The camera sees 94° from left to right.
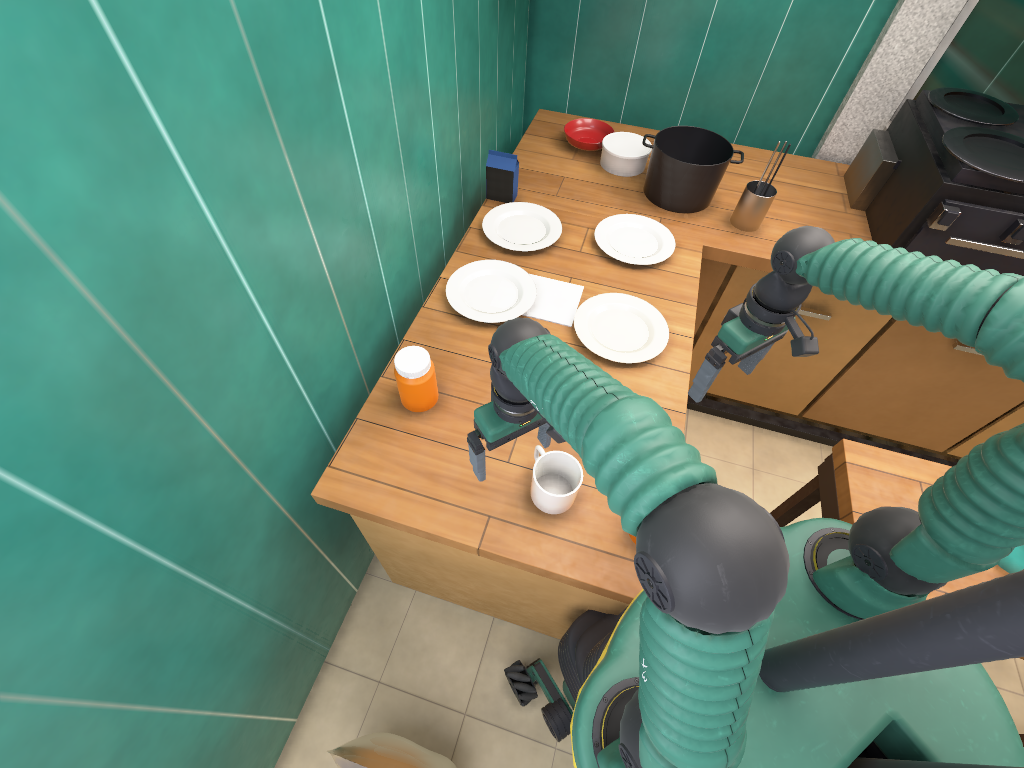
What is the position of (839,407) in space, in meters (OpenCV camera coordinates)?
(1.396, 0.100, 2.038)

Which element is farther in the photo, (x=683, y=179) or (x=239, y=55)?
(x=683, y=179)

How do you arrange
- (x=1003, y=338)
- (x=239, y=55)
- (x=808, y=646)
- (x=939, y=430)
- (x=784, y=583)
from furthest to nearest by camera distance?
(x=939, y=430), (x=239, y=55), (x=808, y=646), (x=1003, y=338), (x=784, y=583)

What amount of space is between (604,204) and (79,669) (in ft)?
5.648

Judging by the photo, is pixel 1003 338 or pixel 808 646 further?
pixel 808 646

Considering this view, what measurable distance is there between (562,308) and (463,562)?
2.409ft

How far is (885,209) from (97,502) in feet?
7.075

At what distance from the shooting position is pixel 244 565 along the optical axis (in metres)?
1.018

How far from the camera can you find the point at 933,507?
1.752 ft

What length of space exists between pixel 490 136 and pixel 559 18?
57.5 cm

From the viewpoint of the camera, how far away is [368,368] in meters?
1.350

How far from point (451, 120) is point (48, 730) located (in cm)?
158.3

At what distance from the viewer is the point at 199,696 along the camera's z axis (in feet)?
3.228

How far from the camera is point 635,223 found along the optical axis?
1.596 m

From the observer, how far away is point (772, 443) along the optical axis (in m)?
2.176

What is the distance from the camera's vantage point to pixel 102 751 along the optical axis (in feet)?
2.532

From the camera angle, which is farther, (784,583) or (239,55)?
(239,55)

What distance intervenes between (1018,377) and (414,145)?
4.165ft

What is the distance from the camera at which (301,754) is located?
145.6 centimetres

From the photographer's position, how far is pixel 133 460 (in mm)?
687

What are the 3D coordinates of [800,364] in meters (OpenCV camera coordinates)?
(1.159, -0.078, 1.921)

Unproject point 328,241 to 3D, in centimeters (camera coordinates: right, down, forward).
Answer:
(-38.7, -30.1, 100.8)

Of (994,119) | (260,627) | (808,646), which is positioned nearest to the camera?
(808,646)
